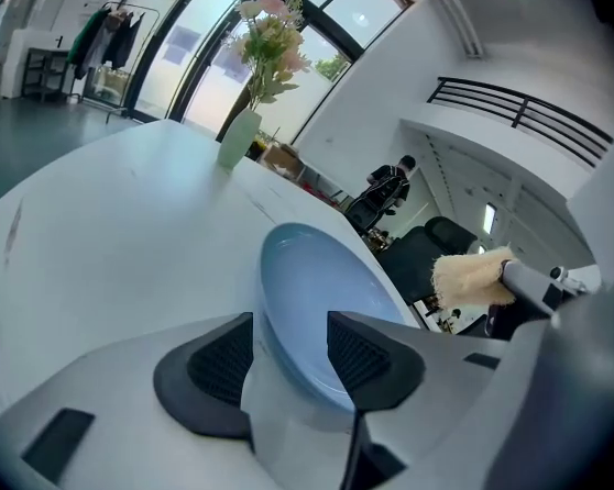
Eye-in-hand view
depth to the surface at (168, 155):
19.7 centimetres.
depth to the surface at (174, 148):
21.8 centimetres.
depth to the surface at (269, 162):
186.4 centimetres.
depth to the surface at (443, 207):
403.1 centimetres.
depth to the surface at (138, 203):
11.7 centimetres.
